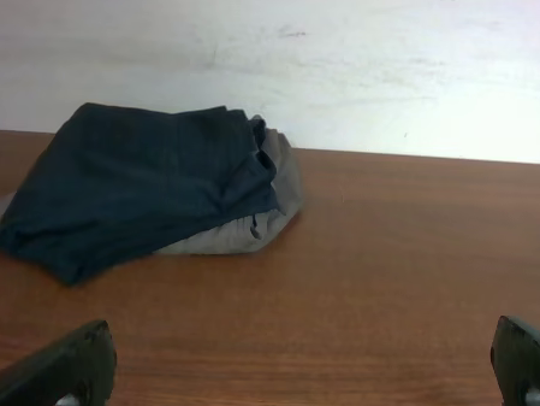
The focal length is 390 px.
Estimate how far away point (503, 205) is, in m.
0.505
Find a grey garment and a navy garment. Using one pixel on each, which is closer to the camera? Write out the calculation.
Grey garment: pixel (285, 186), depth ≈ 47.9 cm
Navy garment: pixel (126, 189), depth ≈ 37.9 cm
Compare the depths: 37.9 < 47.9
Answer: navy garment
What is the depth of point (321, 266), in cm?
38.1
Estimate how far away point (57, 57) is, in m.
0.559
